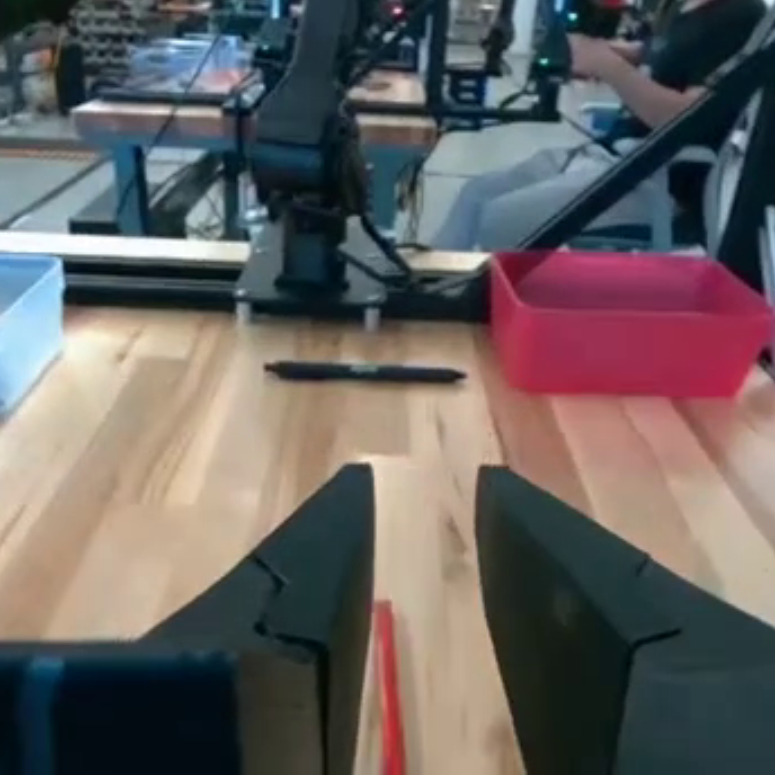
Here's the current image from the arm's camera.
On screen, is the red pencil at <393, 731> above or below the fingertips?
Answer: Below.
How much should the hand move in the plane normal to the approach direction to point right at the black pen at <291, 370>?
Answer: Left by 2.7 inches / down by 4.8 inches.
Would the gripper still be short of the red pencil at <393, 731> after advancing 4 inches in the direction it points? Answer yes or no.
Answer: Yes.
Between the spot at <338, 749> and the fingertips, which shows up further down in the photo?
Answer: The spot at <338, 749>.
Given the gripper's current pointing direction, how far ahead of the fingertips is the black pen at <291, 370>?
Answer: 15.9 inches.
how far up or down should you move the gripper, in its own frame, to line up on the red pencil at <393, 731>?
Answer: Down by 6.7 inches.
